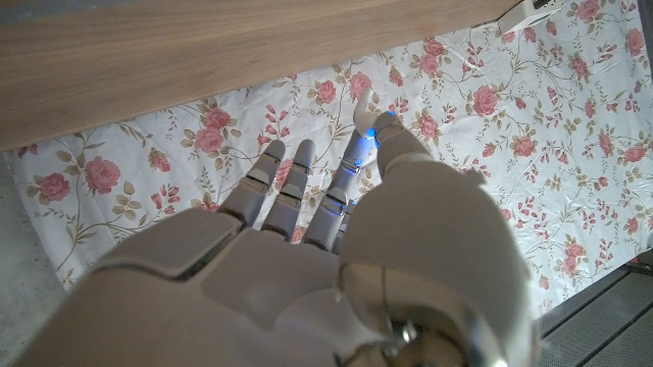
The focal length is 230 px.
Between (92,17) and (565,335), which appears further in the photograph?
(565,335)

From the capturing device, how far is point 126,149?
1.524 ft

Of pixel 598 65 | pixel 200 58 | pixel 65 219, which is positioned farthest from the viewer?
pixel 598 65

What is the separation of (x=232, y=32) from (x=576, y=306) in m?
2.250

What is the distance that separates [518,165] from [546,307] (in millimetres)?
423

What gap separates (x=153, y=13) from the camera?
0.261 m

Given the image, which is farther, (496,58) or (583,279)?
(583,279)

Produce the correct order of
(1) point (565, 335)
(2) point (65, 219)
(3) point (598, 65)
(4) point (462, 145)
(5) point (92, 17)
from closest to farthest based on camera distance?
1. (5) point (92, 17)
2. (2) point (65, 219)
3. (4) point (462, 145)
4. (3) point (598, 65)
5. (1) point (565, 335)

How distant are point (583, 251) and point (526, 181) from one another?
0.304 metres

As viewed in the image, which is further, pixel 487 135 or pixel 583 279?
pixel 583 279

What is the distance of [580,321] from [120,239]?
2.257 metres

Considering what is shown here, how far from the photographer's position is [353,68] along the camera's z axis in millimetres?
571

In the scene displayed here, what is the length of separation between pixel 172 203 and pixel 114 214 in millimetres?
103

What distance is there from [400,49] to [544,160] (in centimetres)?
54.7

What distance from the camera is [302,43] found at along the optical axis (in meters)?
0.422

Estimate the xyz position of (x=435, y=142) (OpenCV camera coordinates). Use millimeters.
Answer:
(287, -125, 623)

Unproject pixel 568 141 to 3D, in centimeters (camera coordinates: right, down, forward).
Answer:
(75.0, -14.6, 71.3)

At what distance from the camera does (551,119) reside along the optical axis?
2.298 ft

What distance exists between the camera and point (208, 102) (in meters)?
0.508

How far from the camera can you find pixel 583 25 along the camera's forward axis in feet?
2.350

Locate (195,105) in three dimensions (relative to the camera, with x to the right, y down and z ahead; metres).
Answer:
(-0.299, -0.175, 0.500)

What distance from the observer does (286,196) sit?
154 mm

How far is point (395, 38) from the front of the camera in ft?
1.776
